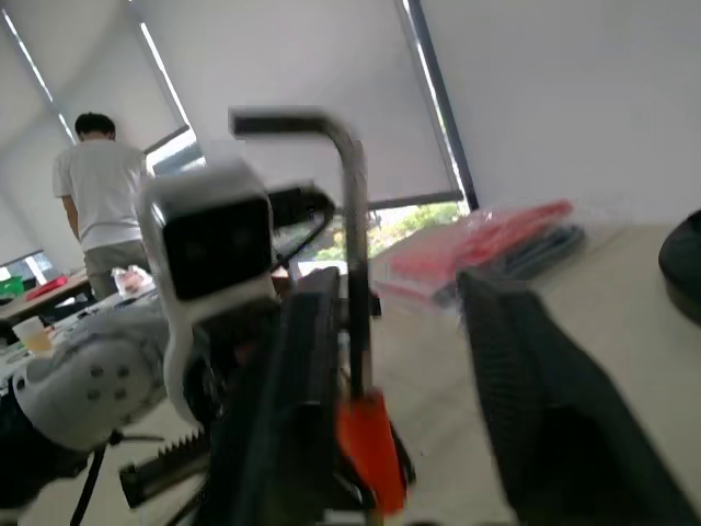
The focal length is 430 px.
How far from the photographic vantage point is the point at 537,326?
0.071 metres

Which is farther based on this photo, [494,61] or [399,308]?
[494,61]

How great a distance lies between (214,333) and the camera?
16.8 cm

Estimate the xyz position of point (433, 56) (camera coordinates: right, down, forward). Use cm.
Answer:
(19.8, -47.0, 97.9)

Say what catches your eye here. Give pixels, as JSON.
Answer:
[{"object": "person", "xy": [92, 186]}, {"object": "loose hex key", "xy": [351, 251]}]

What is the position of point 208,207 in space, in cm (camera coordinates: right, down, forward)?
(-4.9, -2.0, 15.4)

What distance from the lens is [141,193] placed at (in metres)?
0.156

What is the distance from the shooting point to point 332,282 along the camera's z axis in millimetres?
88

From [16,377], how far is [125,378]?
0.176ft

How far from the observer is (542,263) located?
0.560m

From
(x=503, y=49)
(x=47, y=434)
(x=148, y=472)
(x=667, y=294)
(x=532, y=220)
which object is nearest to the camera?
(x=148, y=472)

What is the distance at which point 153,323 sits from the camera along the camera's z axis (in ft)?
0.752

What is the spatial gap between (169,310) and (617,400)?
0.512 ft

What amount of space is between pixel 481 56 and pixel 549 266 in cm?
54.1

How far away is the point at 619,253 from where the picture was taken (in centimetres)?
52.4

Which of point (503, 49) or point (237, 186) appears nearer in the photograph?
point (237, 186)

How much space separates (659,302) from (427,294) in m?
0.234

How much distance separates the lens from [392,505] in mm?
117
